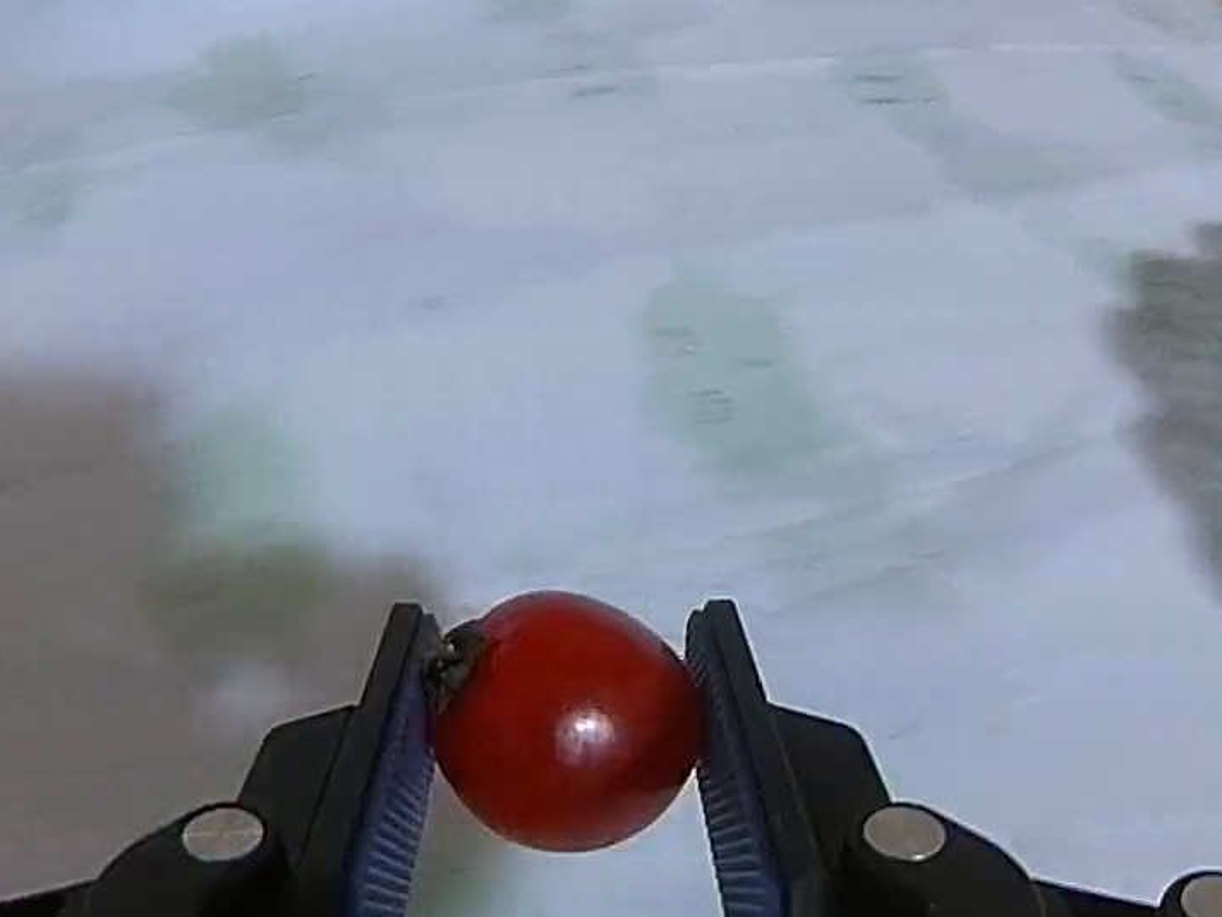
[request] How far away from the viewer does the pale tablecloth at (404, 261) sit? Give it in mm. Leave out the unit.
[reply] 281
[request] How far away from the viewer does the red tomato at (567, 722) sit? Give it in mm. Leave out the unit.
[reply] 104
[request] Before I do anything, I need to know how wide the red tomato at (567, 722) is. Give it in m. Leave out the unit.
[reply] 0.029
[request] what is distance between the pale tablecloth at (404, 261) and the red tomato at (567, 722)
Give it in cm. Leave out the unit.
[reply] 19.3
